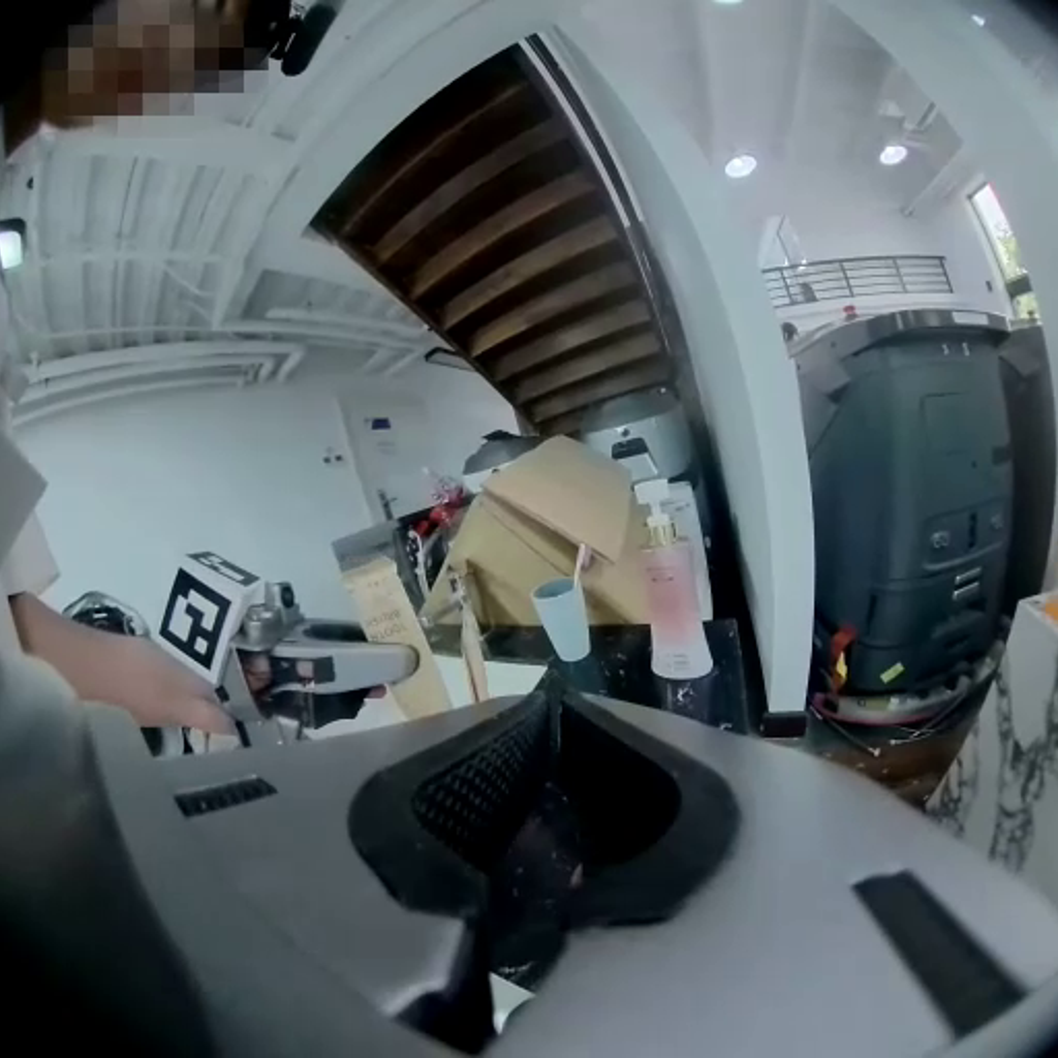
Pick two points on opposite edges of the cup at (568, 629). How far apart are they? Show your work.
Physical span: about 13.1 cm
Edges: (552, 581), (578, 657)
Span in pixels = sqrt((578 - 552)^2 + (657 - 581)^2) = 80 px
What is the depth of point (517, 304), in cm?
170.5
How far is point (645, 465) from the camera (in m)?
1.407
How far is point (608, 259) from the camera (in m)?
1.422
